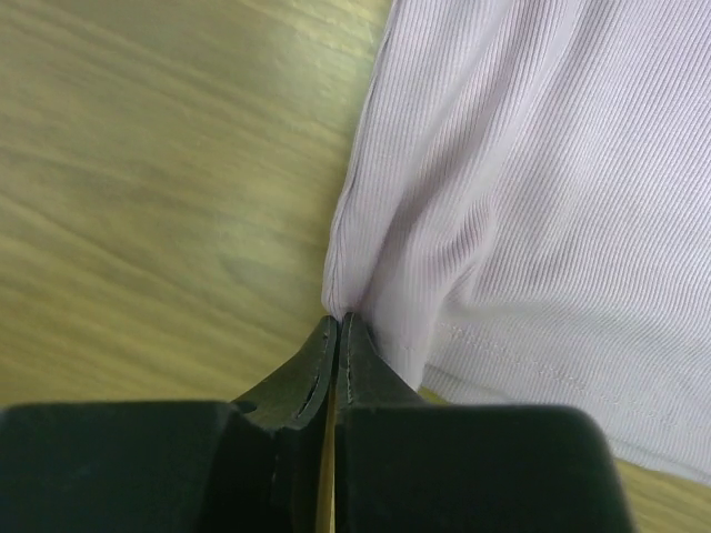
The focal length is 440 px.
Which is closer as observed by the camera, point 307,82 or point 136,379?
point 307,82

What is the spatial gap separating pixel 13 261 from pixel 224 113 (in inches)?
3.92

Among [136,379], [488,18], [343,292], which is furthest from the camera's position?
[136,379]

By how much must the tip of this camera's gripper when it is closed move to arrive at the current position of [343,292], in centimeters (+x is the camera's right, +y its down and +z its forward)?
(0.0, -1.1, 0.5)

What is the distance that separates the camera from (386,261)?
0.503 ft

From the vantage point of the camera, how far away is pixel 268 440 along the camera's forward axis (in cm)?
4.4

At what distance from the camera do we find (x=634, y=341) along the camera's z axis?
0.510 ft

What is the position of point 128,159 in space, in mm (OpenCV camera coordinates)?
(-78, -38, 149)

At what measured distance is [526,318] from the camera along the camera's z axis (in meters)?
0.16

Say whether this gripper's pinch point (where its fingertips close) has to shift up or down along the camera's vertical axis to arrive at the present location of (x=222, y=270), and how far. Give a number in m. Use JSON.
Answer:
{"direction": "up", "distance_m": 0.019}

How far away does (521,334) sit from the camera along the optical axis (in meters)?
0.16

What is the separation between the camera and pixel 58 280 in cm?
16.4

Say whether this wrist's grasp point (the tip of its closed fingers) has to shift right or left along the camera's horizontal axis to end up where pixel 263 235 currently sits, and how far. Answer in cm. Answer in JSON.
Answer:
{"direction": "left", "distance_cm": 2.8}

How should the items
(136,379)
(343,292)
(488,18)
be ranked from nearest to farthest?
1. (488,18)
2. (343,292)
3. (136,379)

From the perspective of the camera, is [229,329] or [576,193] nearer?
[576,193]

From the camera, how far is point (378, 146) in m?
0.14

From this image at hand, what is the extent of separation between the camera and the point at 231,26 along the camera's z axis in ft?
0.44

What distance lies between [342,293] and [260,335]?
0.123 feet

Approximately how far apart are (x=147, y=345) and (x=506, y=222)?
0.462ft

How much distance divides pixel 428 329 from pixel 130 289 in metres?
0.11

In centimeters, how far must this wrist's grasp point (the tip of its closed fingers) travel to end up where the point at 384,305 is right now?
1.7

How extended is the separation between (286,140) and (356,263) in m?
0.05

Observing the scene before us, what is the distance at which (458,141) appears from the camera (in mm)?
141

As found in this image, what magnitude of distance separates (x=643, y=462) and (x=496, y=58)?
162mm

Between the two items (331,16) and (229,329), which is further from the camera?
(229,329)

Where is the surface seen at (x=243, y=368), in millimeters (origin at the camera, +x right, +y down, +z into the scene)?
(-44, 38, 170)

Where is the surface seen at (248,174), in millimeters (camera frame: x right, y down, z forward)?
(-37, -32, 149)
